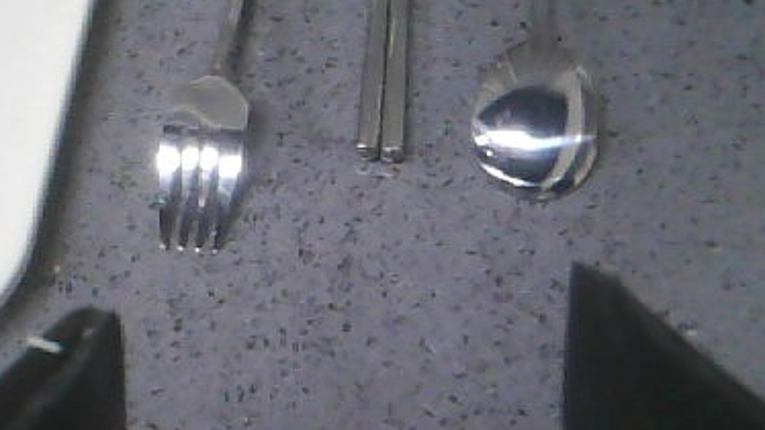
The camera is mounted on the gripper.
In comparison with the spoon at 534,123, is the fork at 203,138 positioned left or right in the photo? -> left
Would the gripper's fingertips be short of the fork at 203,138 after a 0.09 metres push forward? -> yes
